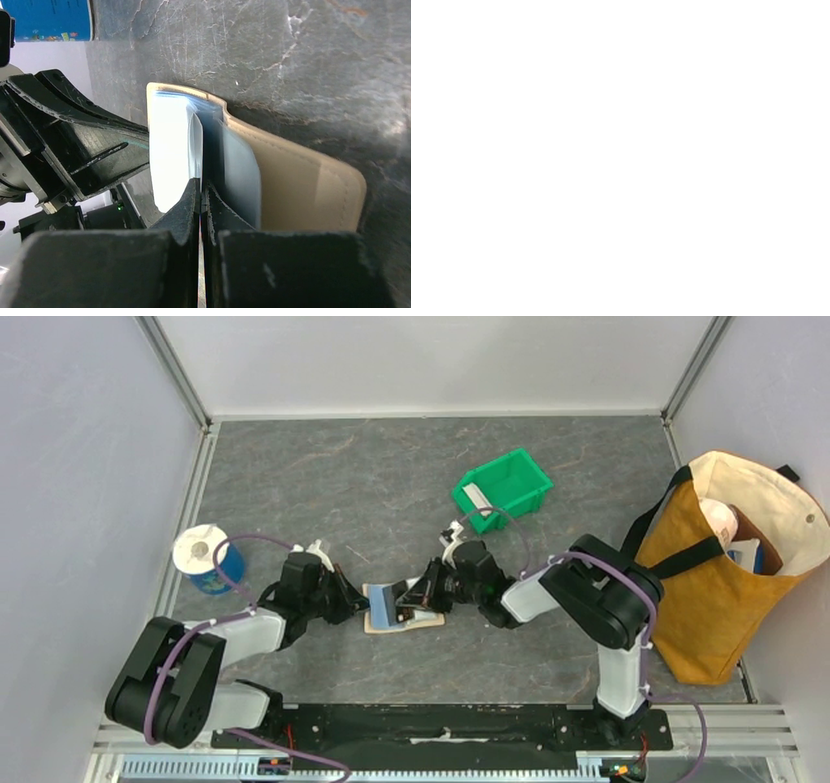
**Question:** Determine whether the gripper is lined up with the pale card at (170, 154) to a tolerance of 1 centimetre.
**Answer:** no

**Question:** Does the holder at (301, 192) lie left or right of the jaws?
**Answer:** right

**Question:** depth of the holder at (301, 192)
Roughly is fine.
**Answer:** 10 centimetres

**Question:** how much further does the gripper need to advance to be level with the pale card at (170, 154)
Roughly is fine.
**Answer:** 3 centimetres

